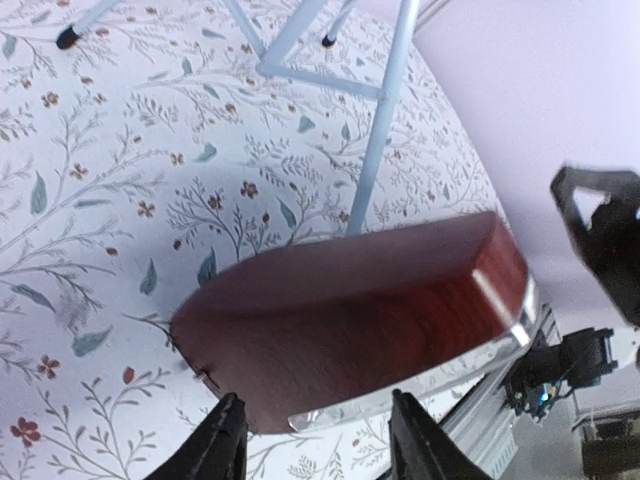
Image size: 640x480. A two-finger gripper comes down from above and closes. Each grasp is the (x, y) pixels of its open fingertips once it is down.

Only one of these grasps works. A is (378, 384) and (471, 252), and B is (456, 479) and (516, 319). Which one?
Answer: A

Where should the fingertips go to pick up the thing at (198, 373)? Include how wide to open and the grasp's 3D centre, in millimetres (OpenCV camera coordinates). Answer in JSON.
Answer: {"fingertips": [[417, 202], [480, 389]], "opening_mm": 76, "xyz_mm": [50, 22, 118]}

